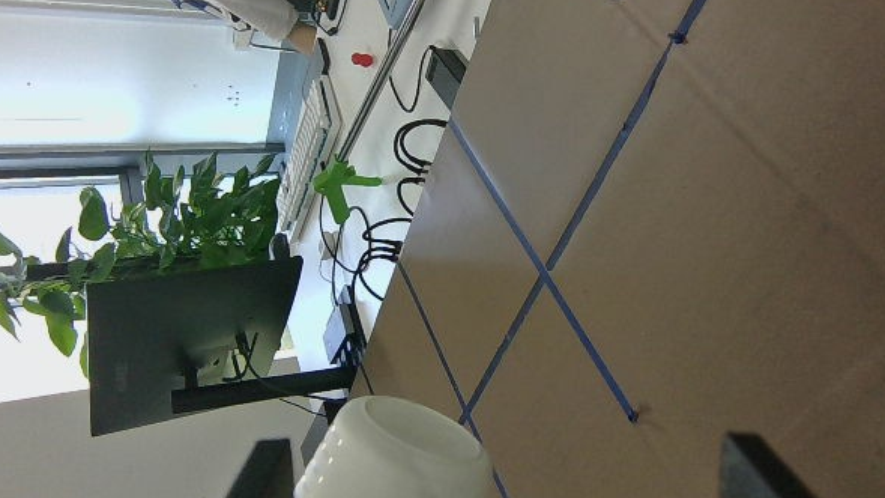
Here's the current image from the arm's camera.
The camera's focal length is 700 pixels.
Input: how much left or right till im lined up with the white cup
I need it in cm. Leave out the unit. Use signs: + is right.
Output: -3.1
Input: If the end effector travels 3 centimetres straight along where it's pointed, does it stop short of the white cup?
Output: Yes.
